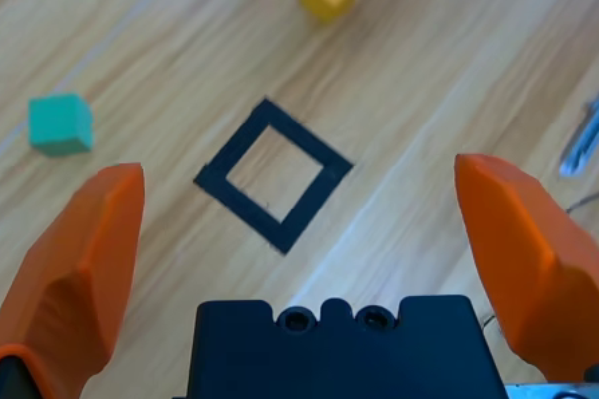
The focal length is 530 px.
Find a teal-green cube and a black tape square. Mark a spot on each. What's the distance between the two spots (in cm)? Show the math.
Teal-green cube: pixel (59, 118), depth ≈ 43.5 cm
Black tape square: pixel (283, 232), depth ≈ 45.2 cm
Gap in the image plane ≈ 20.9 cm
Depth gap = 45.2 - 43.5 = 1.7 cm
Distance = √(gap in the image plane² + depth gap²) = √(20.9² + 1.7²) = 21.0 cm
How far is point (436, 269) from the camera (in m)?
0.445
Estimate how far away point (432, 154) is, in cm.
47.5
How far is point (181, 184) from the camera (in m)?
0.462
